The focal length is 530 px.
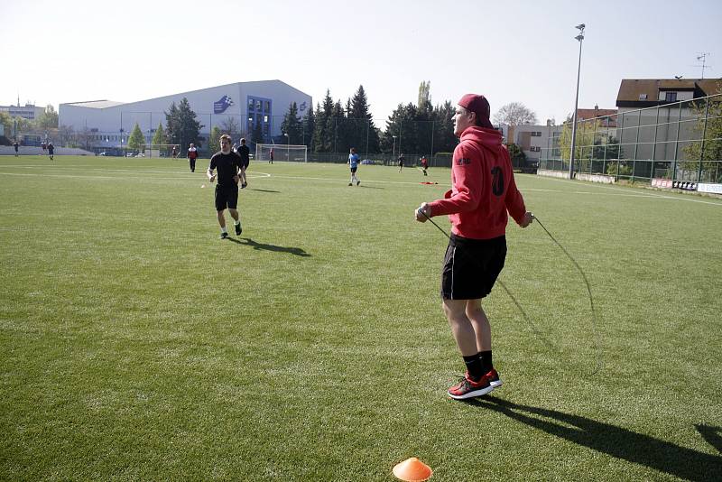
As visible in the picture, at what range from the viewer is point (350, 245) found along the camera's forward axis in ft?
33.2

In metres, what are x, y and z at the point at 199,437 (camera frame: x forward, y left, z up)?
(3.29, 1.00, -1.22)

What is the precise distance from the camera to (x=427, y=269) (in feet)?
27.5

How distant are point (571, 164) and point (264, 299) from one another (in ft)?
147

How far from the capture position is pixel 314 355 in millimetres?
4676

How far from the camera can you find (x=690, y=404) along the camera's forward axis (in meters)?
3.99

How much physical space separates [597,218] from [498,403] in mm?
13496

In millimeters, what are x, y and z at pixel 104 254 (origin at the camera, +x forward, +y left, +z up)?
(8617, 4157, -226)

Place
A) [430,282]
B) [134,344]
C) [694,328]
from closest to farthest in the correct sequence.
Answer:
[134,344]
[694,328]
[430,282]

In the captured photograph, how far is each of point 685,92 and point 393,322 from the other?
272ft

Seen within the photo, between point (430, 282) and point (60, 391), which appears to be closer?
point (60, 391)

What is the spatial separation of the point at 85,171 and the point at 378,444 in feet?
115

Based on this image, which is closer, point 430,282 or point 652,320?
point 652,320

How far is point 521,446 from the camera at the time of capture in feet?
10.9

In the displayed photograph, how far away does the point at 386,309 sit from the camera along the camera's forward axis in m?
6.16

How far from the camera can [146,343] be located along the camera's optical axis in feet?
15.9

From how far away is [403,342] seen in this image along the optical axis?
5090 millimetres

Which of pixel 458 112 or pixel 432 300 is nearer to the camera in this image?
pixel 458 112

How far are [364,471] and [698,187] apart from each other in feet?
107

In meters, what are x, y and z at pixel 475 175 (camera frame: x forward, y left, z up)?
(3.67, -0.79, 0.45)

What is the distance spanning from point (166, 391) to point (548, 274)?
6092 millimetres

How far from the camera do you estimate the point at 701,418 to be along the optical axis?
149 inches

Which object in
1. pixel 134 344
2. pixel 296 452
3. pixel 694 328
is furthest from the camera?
pixel 694 328
